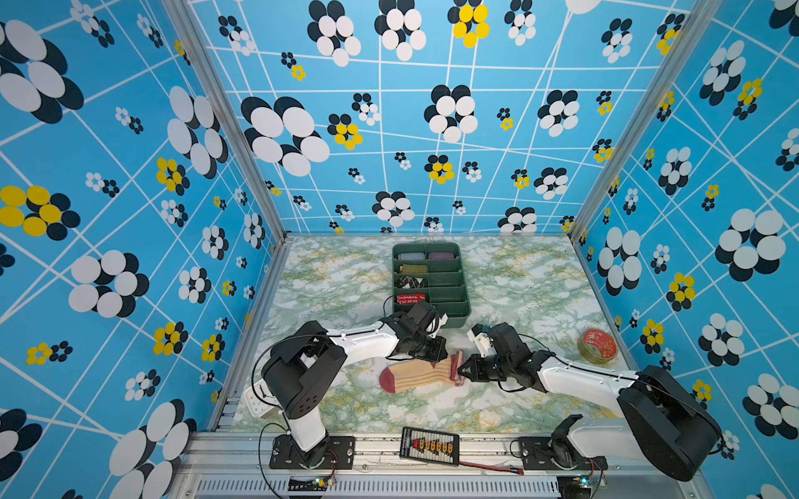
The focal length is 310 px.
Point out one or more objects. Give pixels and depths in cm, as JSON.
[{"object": "red green tape roll", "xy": [600, 343], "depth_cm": 89.5}]
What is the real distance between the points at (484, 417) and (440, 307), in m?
0.33
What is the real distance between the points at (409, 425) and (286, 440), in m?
0.31
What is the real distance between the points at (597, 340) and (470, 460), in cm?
50.4
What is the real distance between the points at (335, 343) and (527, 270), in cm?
83.0
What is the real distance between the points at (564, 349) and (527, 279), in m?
0.27
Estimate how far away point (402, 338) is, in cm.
66.0
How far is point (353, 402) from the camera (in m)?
0.83
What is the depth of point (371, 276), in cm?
110.0
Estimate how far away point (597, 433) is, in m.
0.57
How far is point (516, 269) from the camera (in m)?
1.12
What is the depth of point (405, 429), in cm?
77.2
